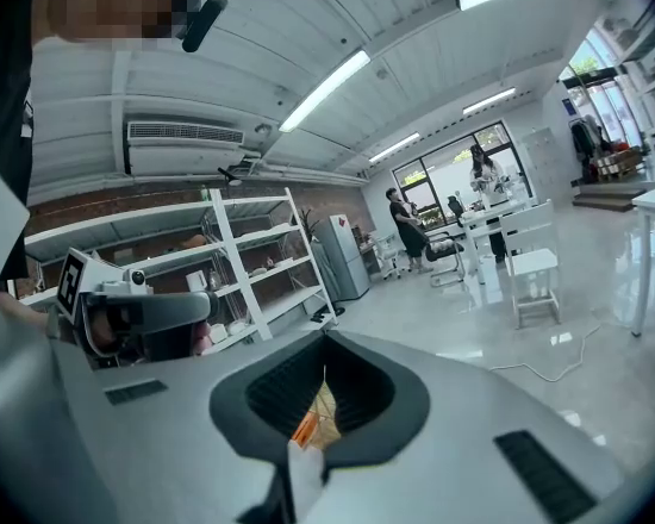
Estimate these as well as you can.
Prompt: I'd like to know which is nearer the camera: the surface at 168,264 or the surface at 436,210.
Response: the surface at 168,264

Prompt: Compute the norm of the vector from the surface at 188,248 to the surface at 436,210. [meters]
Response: It's about 5.22 m.

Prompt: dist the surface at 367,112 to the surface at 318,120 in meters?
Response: Best guess: 0.85 m.

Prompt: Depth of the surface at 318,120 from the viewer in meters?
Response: 2.25 m from the camera.

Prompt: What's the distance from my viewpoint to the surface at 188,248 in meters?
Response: Depth: 1.32 m.

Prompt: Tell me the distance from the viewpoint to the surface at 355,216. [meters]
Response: The camera is 4.75 m from the surface at 355,216.

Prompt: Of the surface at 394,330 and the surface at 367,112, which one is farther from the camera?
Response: The surface at 367,112 is deeper.

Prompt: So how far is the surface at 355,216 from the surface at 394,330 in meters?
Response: Estimated: 3.58 m.

